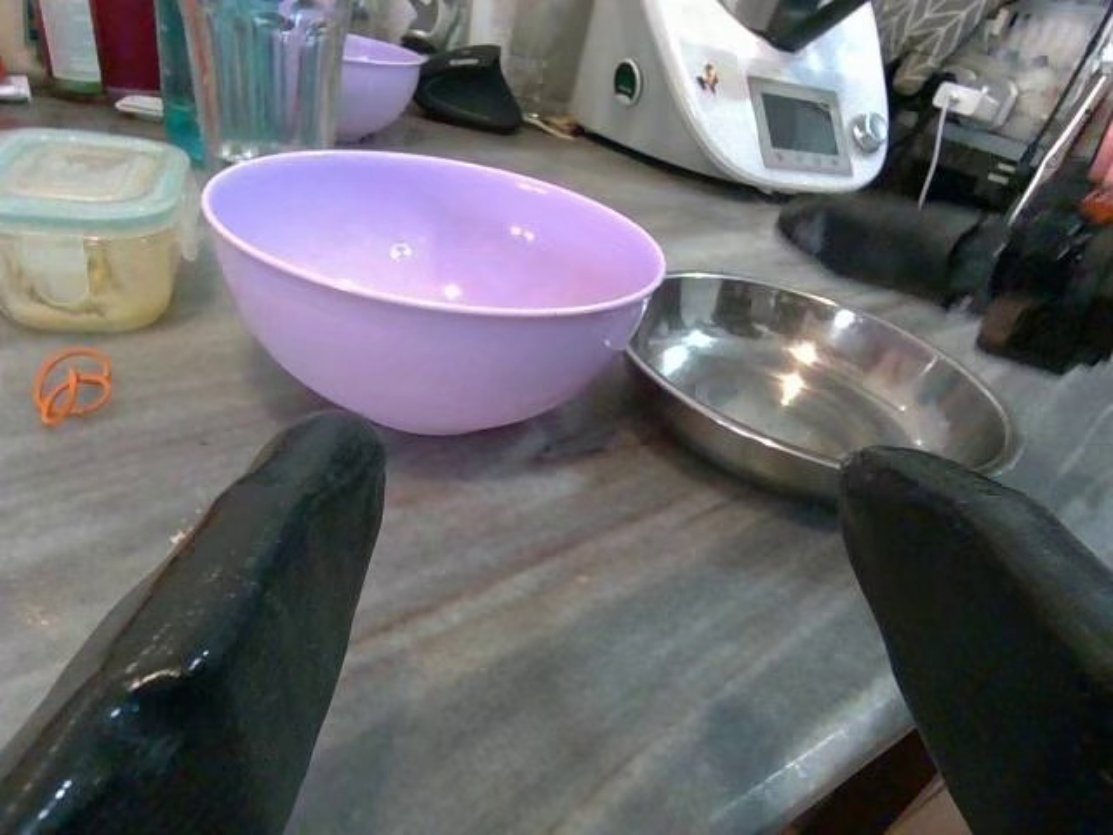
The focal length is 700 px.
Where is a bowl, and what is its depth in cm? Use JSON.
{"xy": [496, 287], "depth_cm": 29.2}
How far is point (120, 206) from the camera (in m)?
0.23
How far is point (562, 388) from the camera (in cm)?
21.0
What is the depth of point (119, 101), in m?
0.48
